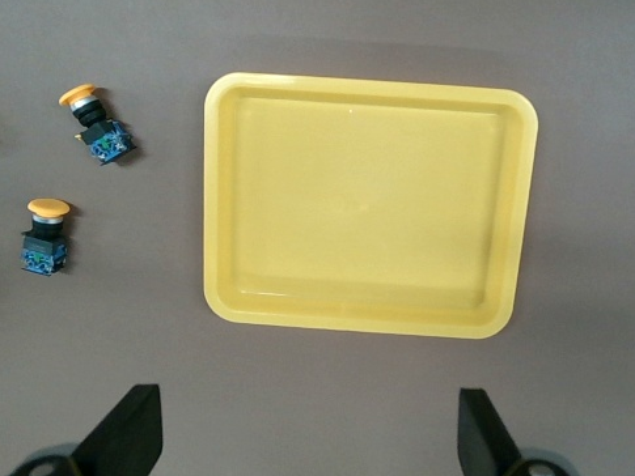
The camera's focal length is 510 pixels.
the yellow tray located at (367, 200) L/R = right
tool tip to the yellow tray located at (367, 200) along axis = 38.9 centimetres
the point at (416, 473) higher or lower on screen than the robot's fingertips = lower
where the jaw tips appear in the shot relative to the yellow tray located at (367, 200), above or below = below
